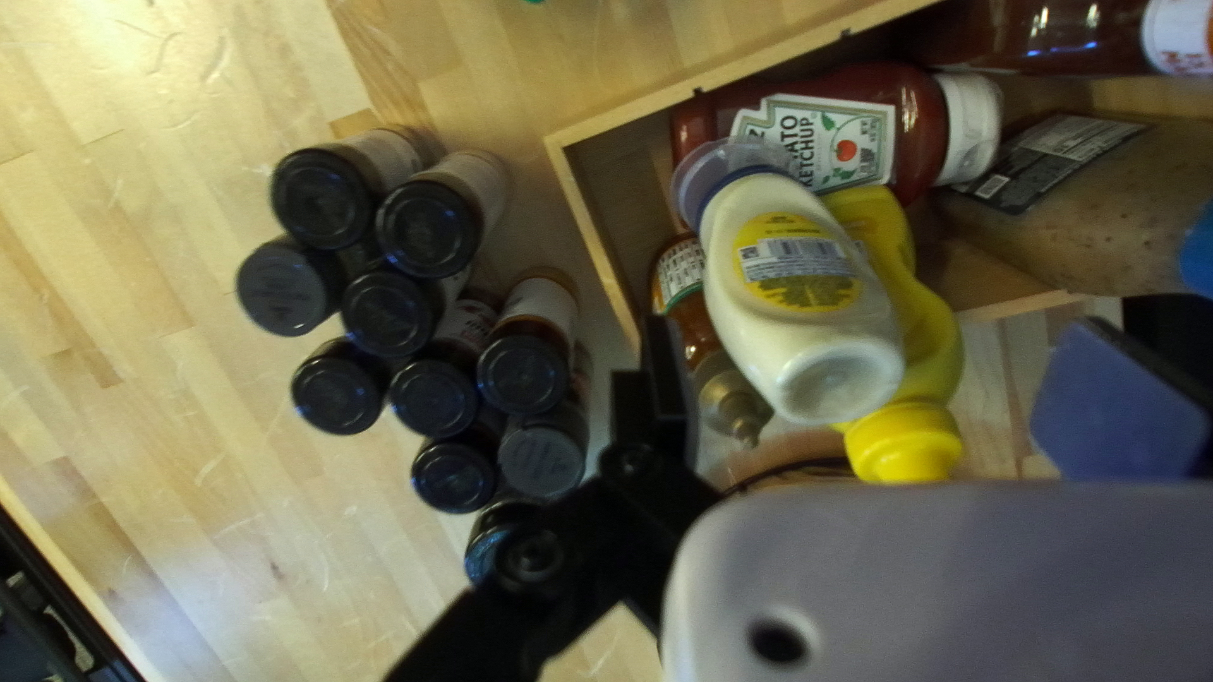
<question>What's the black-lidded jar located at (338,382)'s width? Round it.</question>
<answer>4 cm, roughly.</answer>
